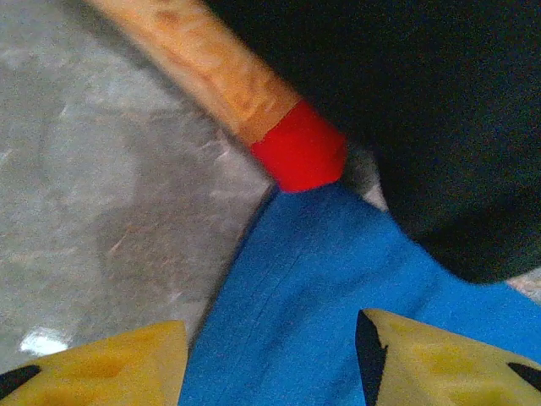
For alignment with the blue cloth at column 313, row 288, the direction of travel is right.
